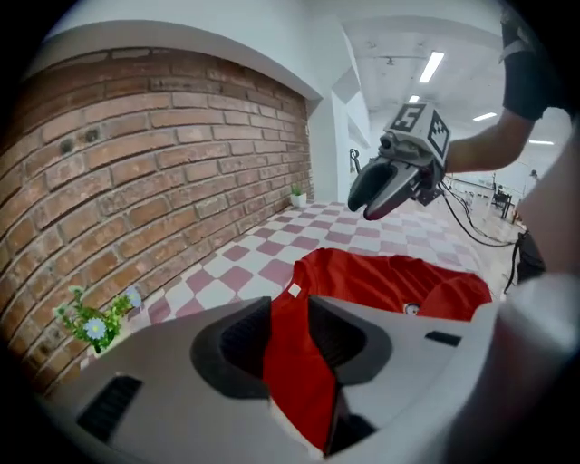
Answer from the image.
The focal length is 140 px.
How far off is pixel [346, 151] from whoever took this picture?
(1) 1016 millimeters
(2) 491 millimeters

1

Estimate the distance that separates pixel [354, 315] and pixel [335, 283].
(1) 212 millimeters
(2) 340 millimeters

1

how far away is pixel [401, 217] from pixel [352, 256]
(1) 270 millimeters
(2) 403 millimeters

2

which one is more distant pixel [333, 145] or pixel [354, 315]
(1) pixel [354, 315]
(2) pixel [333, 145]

2

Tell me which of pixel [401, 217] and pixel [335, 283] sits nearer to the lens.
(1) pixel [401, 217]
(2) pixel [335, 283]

2

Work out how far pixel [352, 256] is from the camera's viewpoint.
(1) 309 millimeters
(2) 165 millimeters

1

